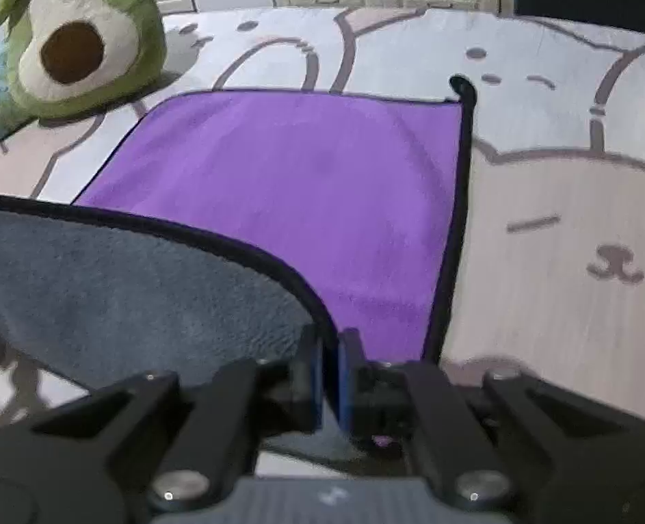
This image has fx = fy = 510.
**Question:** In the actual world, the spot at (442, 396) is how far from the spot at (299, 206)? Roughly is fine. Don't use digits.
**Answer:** Twenty-six centimetres

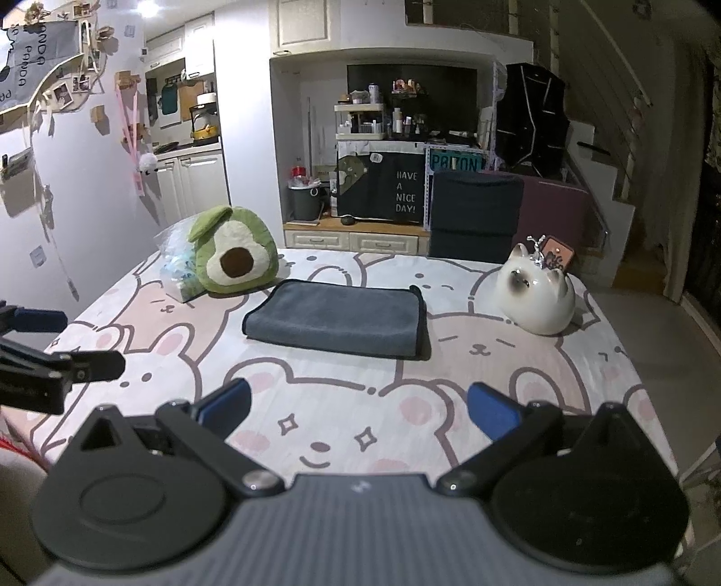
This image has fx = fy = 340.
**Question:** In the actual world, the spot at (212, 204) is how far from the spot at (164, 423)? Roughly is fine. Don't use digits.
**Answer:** Two hundred seventy-nine centimetres

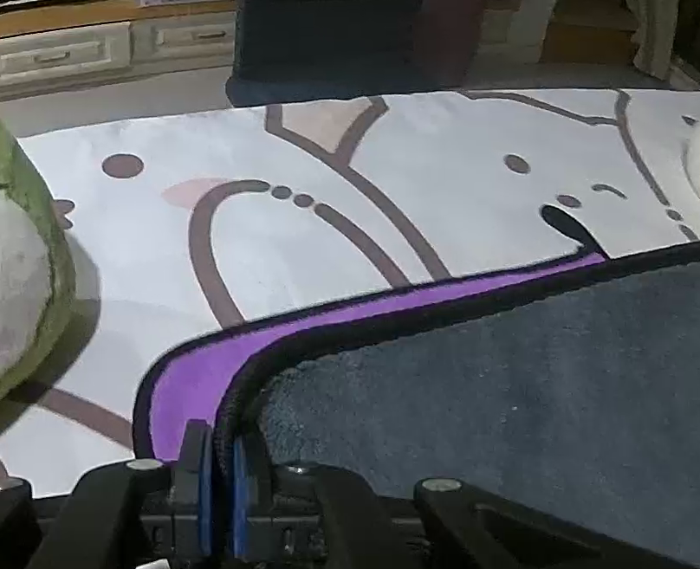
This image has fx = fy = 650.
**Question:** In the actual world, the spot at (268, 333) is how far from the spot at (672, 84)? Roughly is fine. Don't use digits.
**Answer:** Three hundred three centimetres

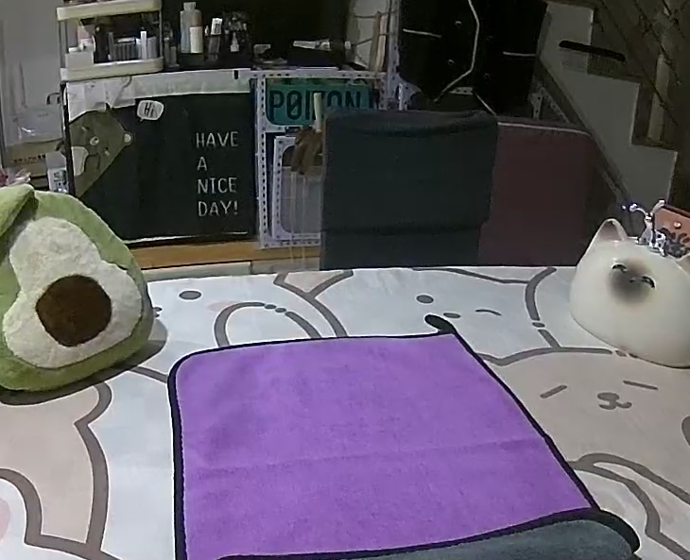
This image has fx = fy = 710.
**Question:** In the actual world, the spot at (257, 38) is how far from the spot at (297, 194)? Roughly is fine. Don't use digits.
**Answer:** Sixty-four centimetres

